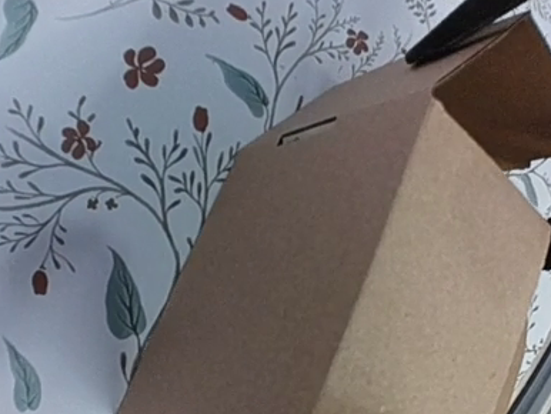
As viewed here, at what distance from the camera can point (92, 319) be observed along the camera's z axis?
15.6cm

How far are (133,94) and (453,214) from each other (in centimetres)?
11.9

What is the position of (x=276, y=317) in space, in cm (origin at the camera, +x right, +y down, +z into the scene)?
(0.0, 2.4, 10.5)

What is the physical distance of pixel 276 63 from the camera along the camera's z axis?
7.77 inches

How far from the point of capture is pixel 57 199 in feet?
0.500

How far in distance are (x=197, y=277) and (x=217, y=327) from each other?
34 mm

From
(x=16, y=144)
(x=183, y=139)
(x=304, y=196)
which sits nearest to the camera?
(x=304, y=196)

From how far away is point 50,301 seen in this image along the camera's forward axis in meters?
0.149

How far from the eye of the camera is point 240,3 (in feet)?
0.623

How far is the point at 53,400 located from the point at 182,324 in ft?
0.184

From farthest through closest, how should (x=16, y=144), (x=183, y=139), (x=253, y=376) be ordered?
(x=183, y=139) > (x=16, y=144) > (x=253, y=376)

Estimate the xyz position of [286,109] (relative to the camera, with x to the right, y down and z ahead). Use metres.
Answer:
(0.004, -0.041, 0.199)

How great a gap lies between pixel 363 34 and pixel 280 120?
67 millimetres

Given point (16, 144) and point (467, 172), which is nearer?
point (467, 172)

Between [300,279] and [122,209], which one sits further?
[122,209]

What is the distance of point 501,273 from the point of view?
0.110m

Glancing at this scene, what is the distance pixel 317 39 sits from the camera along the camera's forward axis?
0.209 metres

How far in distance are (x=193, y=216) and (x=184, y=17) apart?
3.04 inches

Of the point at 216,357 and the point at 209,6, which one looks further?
the point at 209,6

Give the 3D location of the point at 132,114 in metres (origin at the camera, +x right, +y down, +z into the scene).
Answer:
(-0.051, -0.033, 0.166)

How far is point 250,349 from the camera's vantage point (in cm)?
10.6

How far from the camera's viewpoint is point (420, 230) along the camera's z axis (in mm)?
96
